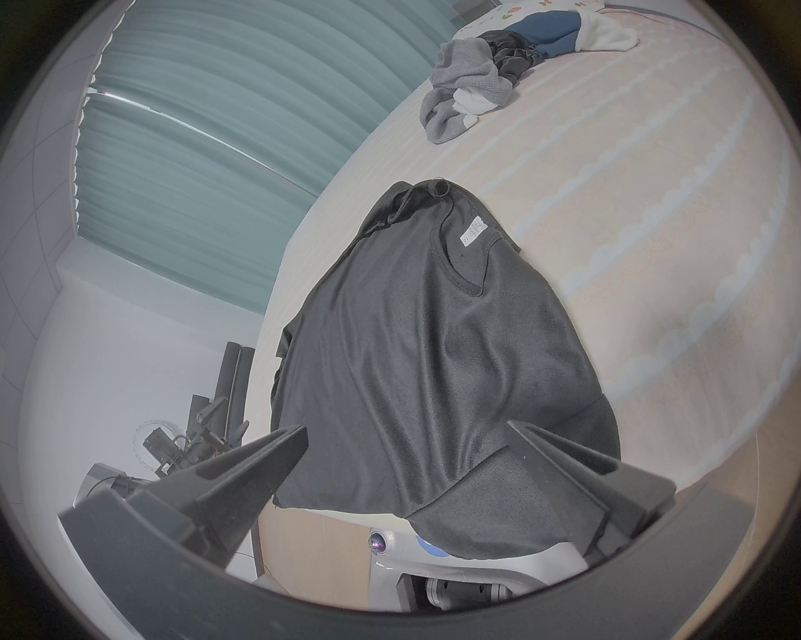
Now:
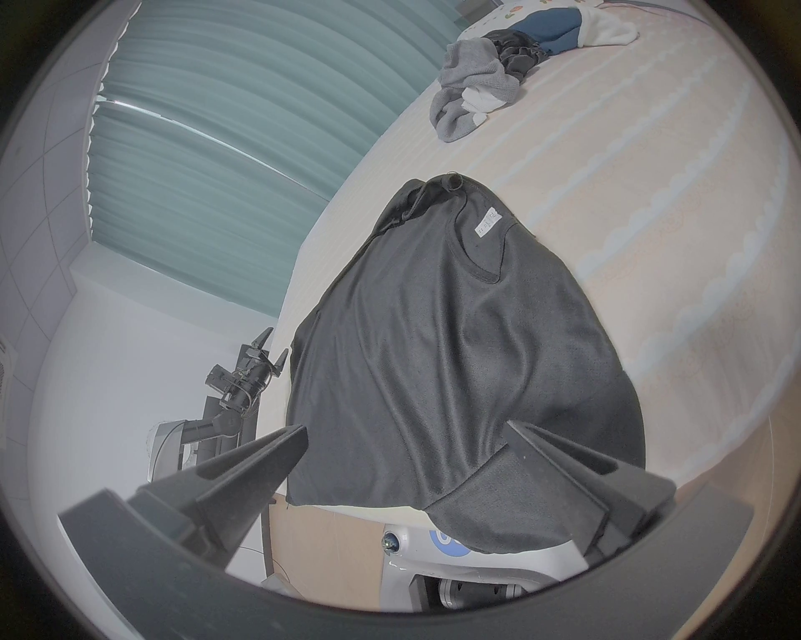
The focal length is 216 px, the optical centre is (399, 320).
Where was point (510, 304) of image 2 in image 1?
[492, 320]
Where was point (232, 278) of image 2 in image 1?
[218, 274]
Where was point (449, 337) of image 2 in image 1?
[431, 349]
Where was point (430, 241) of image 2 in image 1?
[415, 248]
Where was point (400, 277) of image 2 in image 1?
[384, 283]
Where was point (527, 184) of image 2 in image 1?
[515, 193]
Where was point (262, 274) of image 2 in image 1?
[248, 270]
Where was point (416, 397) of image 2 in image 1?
[397, 408]
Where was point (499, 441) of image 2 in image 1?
[477, 456]
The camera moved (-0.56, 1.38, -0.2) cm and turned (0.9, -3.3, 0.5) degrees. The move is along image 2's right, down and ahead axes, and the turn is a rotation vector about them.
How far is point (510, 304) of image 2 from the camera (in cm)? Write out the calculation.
In image 1: (492, 320)
Lens distortion: too large to triangulate
Depth ≈ 14.8 cm
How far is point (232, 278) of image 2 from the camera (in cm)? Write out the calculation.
In image 1: (218, 274)
Lens distortion: too large to triangulate
Depth ≈ 188.8 cm
